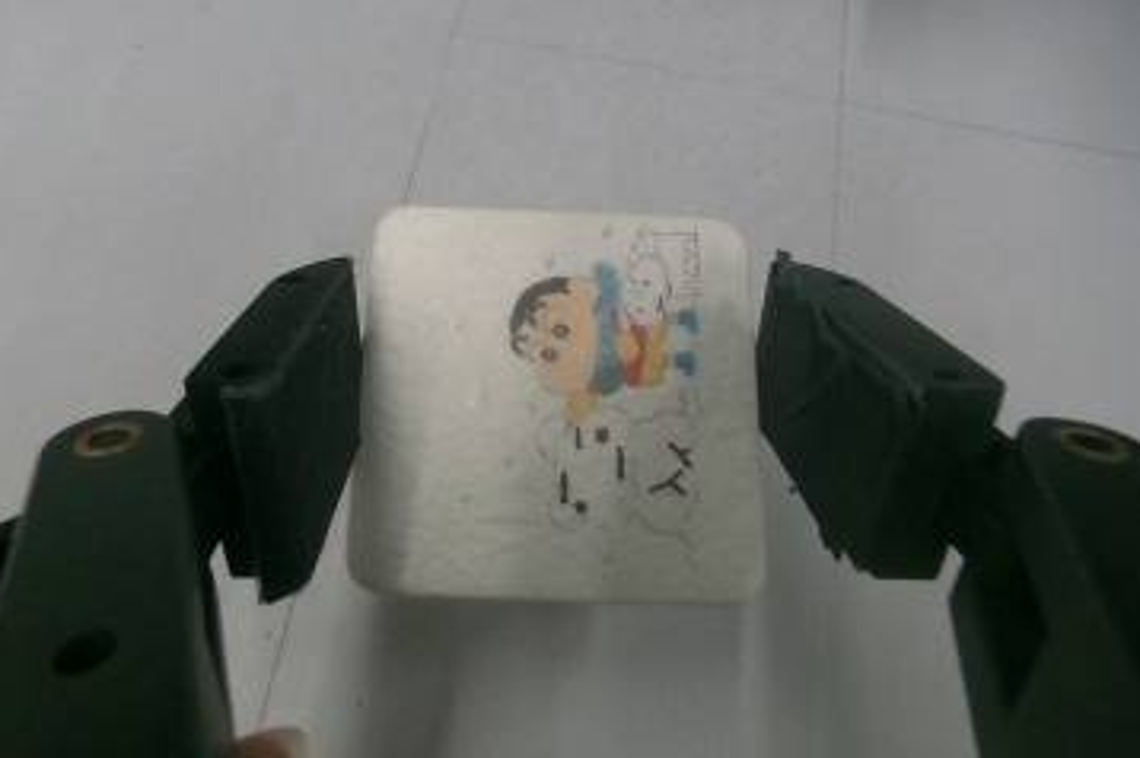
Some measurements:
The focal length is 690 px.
True or false: from the camera, it is false that the tile at pixel (1049, 65) is left of the card at pixel (555, 472)?
True
Which side of the tile at pixel (1049, 65) would you tap to send it toward the middle of the picture, right or left?
Right
In a nearest-first ordering of the tile at pixel (1049, 65) and the card at pixel (555, 472) by distance from the camera, would placing the card at pixel (555, 472) first be wrong or correct?
Correct
For an observer way out past the tile at pixel (1049, 65) and the card at pixel (555, 472), facing the camera, which would be the background object, the tile at pixel (1049, 65) or the card at pixel (555, 472)?
The card
